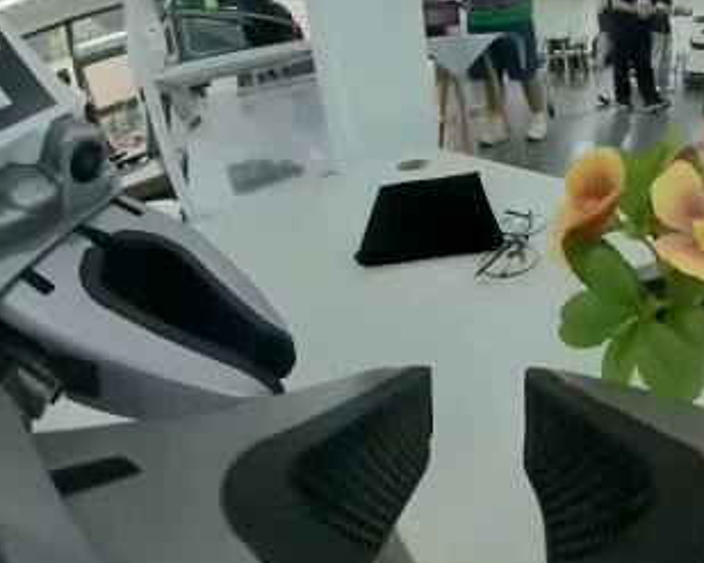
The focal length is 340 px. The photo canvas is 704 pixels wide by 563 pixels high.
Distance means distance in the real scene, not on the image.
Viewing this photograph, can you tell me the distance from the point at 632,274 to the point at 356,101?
0.85 metres

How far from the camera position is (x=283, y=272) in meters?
0.38

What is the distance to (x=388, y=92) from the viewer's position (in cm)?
81.4

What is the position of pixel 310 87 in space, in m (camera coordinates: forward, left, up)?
(0.961, 0.152, 0.561)

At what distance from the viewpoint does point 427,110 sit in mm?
859

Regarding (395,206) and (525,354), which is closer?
(525,354)

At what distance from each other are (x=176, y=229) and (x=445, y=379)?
17.4 cm

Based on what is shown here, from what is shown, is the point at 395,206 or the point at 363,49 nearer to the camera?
the point at 395,206

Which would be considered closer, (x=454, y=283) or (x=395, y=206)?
(x=454, y=283)

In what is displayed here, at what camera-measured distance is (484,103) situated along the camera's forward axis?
173.4 cm

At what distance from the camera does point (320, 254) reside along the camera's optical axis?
394 mm

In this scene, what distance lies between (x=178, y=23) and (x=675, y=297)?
46.58 inches

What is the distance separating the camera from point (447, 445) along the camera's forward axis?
18.3cm

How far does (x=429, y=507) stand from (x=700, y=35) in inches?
224.32

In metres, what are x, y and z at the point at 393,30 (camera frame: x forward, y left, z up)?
(0.727, -0.063, 0.618)

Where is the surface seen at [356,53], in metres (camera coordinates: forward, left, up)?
(0.746, 0.021, 0.546)

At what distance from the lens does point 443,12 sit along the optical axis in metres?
1.36

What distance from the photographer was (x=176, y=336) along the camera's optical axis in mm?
137

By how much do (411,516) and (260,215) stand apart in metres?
0.46

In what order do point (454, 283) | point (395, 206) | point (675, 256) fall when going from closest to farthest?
point (675, 256), point (454, 283), point (395, 206)

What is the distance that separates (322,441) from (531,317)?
20.0 centimetres

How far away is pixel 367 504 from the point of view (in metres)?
0.09

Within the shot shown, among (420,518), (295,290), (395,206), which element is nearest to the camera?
(420,518)
